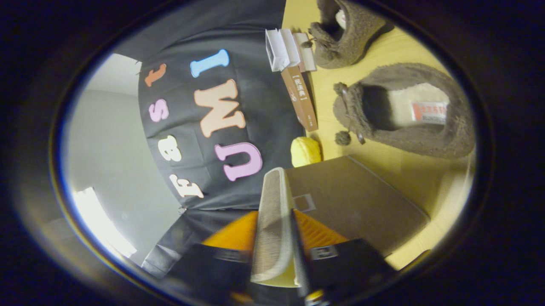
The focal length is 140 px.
Q1. What's the z-distance of the surface at <282, 148> from the camera in m? A rough figure will do.
A1. 0.93

Q2. how far between the surface at <178, 209> and the surface at <301, 141>
I need it in m. A rough figure will do.
A2. 1.53

Q3. I need the actual distance from the surface at <273, 151> to the surface at <262, 75>, not the on-screen one. I need it in m. A rough figure will do.
A3. 0.58

